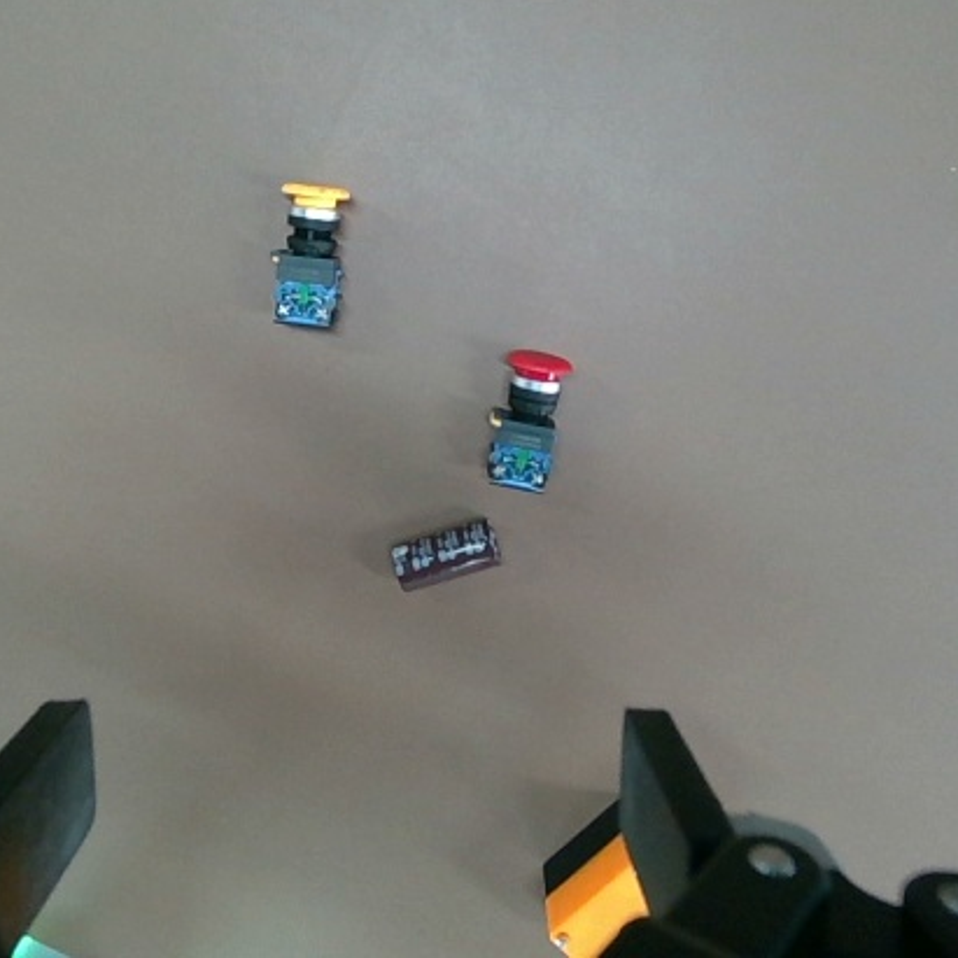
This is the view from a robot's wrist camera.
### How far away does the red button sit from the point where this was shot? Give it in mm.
about 511 mm

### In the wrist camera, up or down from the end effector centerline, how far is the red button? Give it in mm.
40 mm up

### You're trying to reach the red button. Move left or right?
right

